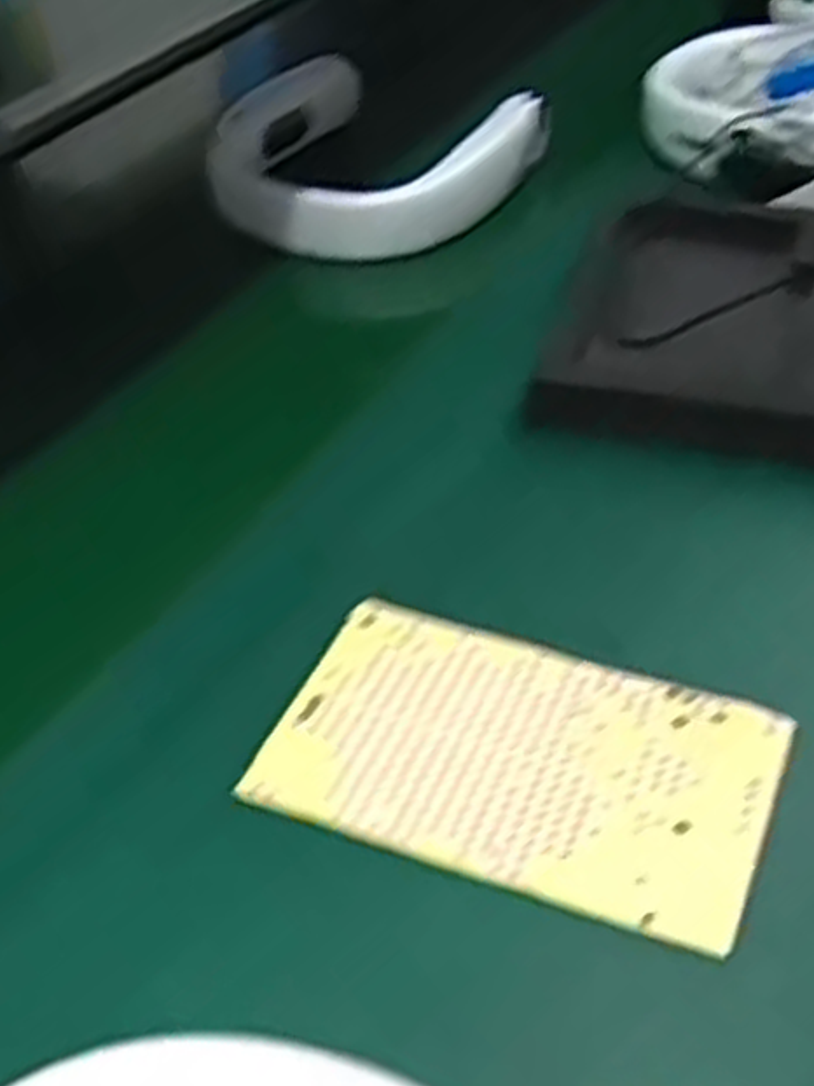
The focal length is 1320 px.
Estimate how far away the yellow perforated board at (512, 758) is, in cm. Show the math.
Endpoints: (299, 688), (767, 840)
Physical span ≈ 19.0 cm
Apparent span = √((767 - 299)² + (840 - 688)²) = 492 px
Depth = focal length × physical span / apparent span = 1320 × 19.0 / 492 = 51.0 cm
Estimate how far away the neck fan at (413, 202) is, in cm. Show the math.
Endpoints: (212, 133), (516, 192)
Physical span ≈ 20.5 cm
Apparent span = √((516 - 212)² + (192 - 133)²) = 310 px
Depth = focal length × physical span / apparent span = 1320 × 20.5 / 310 = 87.3 cm
